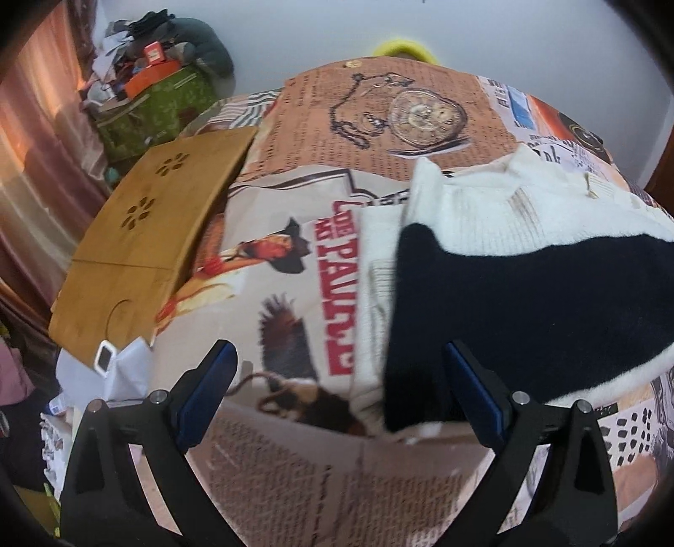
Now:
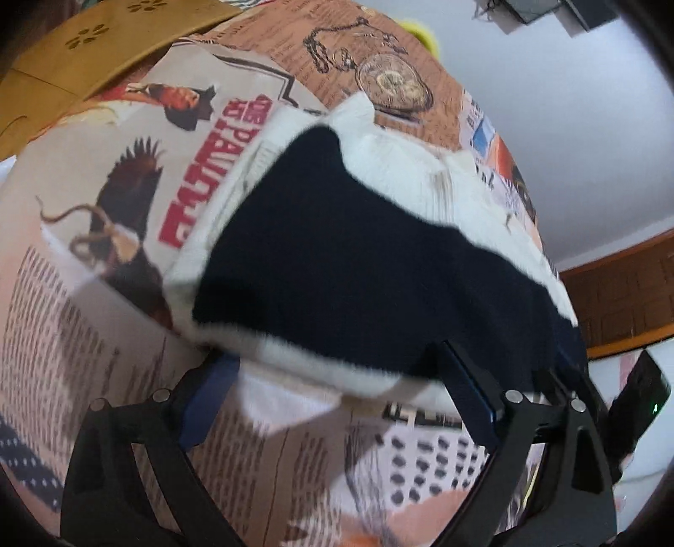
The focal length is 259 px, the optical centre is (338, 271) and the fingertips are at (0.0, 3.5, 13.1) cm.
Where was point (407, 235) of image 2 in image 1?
[520, 277]
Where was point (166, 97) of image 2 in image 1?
[262, 251]
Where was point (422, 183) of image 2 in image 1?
[507, 216]
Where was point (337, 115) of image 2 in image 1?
[416, 202]
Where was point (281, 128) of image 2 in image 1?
[376, 235]
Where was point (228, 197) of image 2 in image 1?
[371, 323]
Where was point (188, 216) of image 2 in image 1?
[344, 345]
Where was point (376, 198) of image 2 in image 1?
[480, 263]
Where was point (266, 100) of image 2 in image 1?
[344, 208]
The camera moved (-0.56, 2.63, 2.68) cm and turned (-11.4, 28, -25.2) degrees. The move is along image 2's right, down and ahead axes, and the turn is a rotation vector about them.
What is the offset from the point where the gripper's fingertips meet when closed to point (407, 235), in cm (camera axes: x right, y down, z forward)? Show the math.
In image 1: (520, 277)
Lens distortion: too large to triangulate
Depth ~ 14.3 cm
Right of the camera ~ 4.0 cm
Down from the camera ~ -2.1 cm
Offset = (right, down, depth) - fingertips = (4.0, -2.1, 14.3) - (0.0, 3.5, 13.1) = (4.0, -5.6, 1.2) cm
Between the fingers? no
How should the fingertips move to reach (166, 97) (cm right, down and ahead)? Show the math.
In image 1: (262, 251)
Lens distortion: too large to triangulate
Depth ~ 12.1 cm
Right of the camera ~ -12.2 cm
Down from the camera ~ -12.4 cm
Offset = (right, down, depth) - fingertips = (-12.2, -12.4, 12.1) - (0.0, 3.5, 13.1) = (-12.2, -15.9, -1.0) cm
Between the fingers? no
